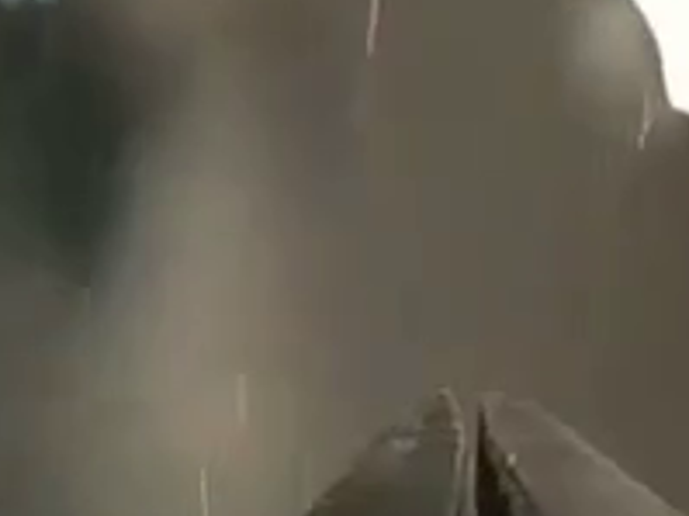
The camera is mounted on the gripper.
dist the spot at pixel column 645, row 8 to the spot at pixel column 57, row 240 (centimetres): 14.5
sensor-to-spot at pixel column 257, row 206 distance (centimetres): 23.5
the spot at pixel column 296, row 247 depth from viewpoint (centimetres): 23.2
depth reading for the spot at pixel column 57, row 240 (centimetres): 22.9
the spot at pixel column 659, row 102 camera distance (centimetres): 25.4
